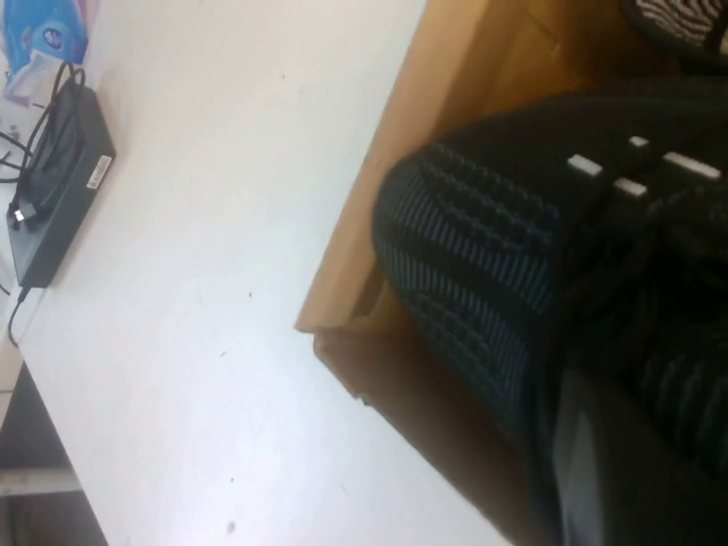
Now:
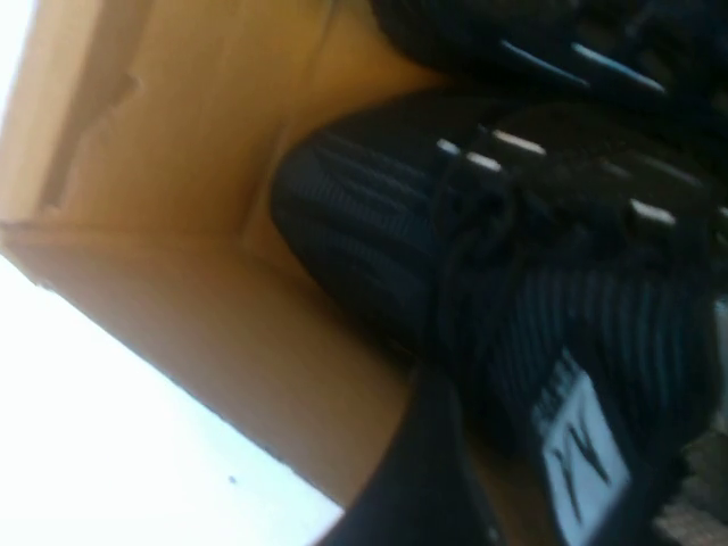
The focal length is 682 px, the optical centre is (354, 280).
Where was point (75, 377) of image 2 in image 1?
[332, 456]
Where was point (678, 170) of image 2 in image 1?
out of view
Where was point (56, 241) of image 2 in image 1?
[361, 347]
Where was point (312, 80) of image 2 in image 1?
hidden
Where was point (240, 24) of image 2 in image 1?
hidden
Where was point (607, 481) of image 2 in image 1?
out of view
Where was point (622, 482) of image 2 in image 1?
out of view
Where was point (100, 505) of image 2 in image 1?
out of view
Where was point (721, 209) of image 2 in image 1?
out of view
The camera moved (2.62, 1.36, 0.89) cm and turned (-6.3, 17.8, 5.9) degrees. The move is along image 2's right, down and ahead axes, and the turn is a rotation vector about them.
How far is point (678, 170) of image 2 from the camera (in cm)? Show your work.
Same point in image 1: out of view, so can't triangulate
Depth by eye ≈ 18.0 cm
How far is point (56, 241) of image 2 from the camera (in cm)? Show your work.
Same point in image 1: (361, 347)
Lens distortion: small
Without the rotation = (361, 347) rotated by (6.3, -17.8, -5.9) degrees = (147, 283)
Shift in x = 147 - 56 = 91 px
Pixels from centre = 147 - 354 = -207 px
Depth = (focal length · move right - pixels from centre · move ahead) / shift = (682 · 2.62 - (-207) · 0.89) / 91 = (1786.84 - (-184.23)) / 91 = 1971.07 / 91 = 21.7 cm
